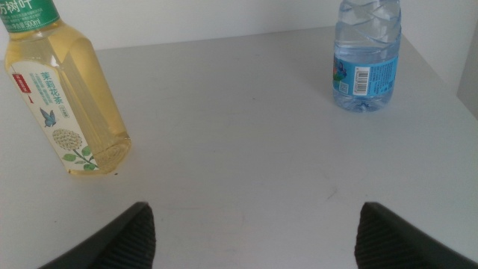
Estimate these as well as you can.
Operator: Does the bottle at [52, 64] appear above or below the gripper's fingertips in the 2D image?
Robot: above
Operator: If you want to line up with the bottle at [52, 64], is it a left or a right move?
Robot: left
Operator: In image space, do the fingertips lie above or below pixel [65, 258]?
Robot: above
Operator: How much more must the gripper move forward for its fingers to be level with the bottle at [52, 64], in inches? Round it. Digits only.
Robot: 7
